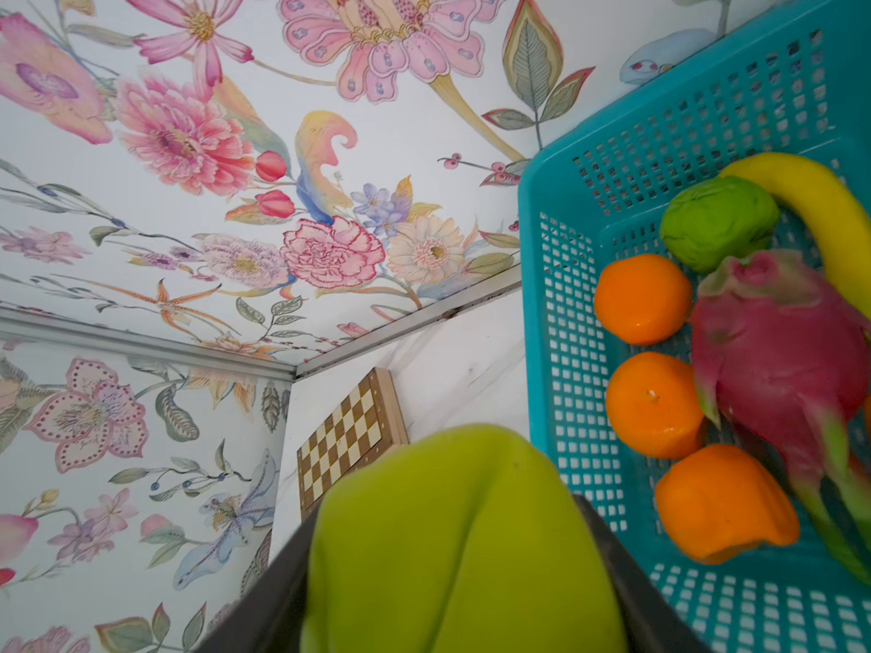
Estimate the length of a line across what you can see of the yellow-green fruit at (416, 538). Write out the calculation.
Physical span ≈ 5.5 cm
Endpoints: (313, 538), (592, 538)
Span in pixels = 592 - 313 = 279 px
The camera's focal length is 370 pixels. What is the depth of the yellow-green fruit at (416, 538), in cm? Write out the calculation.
Distance = focal length · physical span / span in pixels = 370 · 5.5 / 279 = 7.3 cm
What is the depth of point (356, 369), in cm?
64.8
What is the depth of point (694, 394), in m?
0.254
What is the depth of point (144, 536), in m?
0.615
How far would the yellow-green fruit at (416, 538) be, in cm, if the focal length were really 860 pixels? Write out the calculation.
Distance = focal length · physical span / span in pixels = 860 · 5.5 / 279 = 17.0 cm
